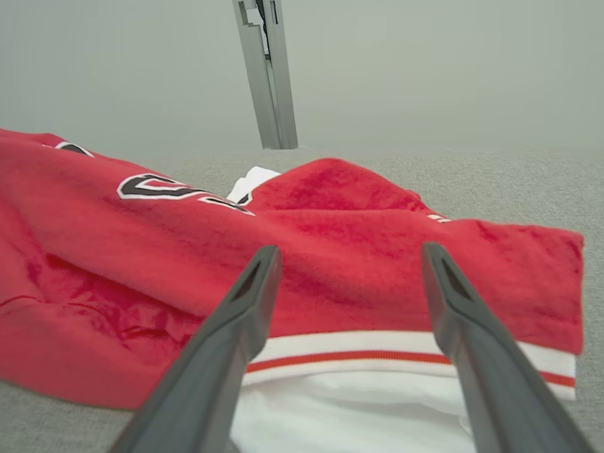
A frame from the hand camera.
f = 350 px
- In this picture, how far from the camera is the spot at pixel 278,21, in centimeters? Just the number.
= 60.1
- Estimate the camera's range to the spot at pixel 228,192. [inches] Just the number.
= 12.8
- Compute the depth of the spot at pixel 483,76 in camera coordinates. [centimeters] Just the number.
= 58.9
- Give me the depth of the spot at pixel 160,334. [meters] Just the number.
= 0.187
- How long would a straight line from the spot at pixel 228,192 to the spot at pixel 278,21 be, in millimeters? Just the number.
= 423
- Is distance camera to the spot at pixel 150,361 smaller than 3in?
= No
